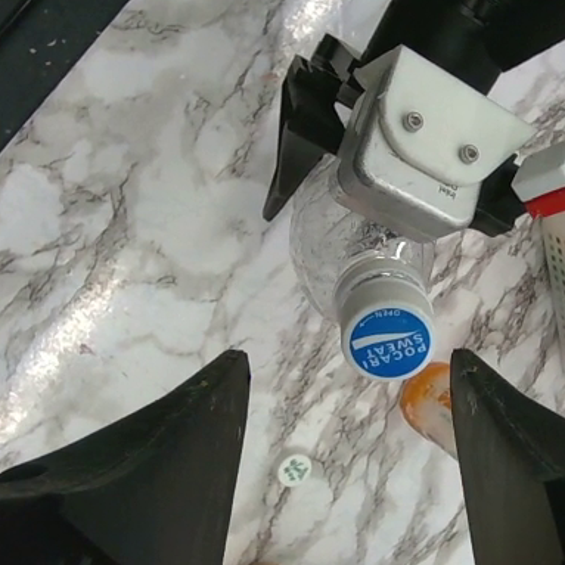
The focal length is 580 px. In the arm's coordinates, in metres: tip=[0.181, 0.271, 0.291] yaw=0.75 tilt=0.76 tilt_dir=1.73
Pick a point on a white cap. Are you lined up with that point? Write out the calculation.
White cap: pixel (385, 310)
Spot straight below the gripper: (166, 222)
Offset right in the picture ≈ 0.022 m
Offset up in the picture ≈ 0.007 m, ignoring height (the point only appears below the landing spot because of the viewpoint)
Picture right, in the arm's axes = (cos(yaw), sin(yaw)) = (cos(0.75), sin(0.75)) = (0.732, 0.682)
Picture up, in the arm's axes = (-sin(yaw), cos(yaw)) = (-0.682, 0.732)
Move = offset right · picture right + offset up · picture up = 0.022 · (0.732, 0.682) + 0.007 · (-0.682, 0.732) = (0.011, 0.020) m
Goal = tip + move = (0.181, 0.271) + (0.011, 0.020) = (0.192, 0.291) m
Distance to move = √(0.011² + 0.020²) = 0.023 m
Lined up (within 0.02 m)? 0.023 ≥ 0.02, so no
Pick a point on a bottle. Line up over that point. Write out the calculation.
Bottle: pixel (362, 273)
Spot straight below the gripper: (166, 222)
Offset right in the picture ≈ 0.023 m
Offset up in the picture ≈ 0.014 m, ignoring height (the point only appears below the landing spot because of the viewpoint)
Picture right, in the arm's axes = (cos(yaw), sin(yaw)) = (cos(0.75), sin(0.75)) = (0.732, 0.682)
Picture up, in the arm's axes = (-sin(yaw), cos(yaw)) = (-0.682, 0.732)
Move = offset right · picture right + offset up · picture up = 0.023 · (0.732, 0.682) + 0.014 · (-0.682, 0.732) = (0.007, 0.026) m
Goal = tip + move = (0.181, 0.271) + (0.007, 0.026) = (0.188, 0.297) m
Distance to move = √(0.007² + 0.026²) = 0.027 m
Lined up before moving (within 0.02 m)? 0.027 ≥ 0.02, so no
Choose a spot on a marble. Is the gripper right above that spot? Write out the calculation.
Marble: pixel (109, 255)
Spot straight below the gripper: (166, 222)
Offset right in the picture ≈ -0.038 m
Offset up in the picture ≈ -0.018 m
Picture right, in the arm's axes = (cos(yaw), sin(yaw)) = (cos(0.75), sin(0.75)) = (0.732, 0.682)
Picture up, in the arm's axes = (-sin(yaw), cos(yaw)) = (-0.682, 0.732)
Move = offset right · picture right + offset up · picture up = -0.038 · (0.732, 0.682) + (-0.018) · (-0.682, 0.732) = (-0.016, -0.039) m
Goal = tip + move = (0.181, 0.271) + (-0.016, -0.039) = (0.165, 0.232) m
Distance to move = √((-0.016)² + (-0.039)²) = 0.042 m
Lined up (within 0.02 m)? 0.042 ≥ 0.02, so no
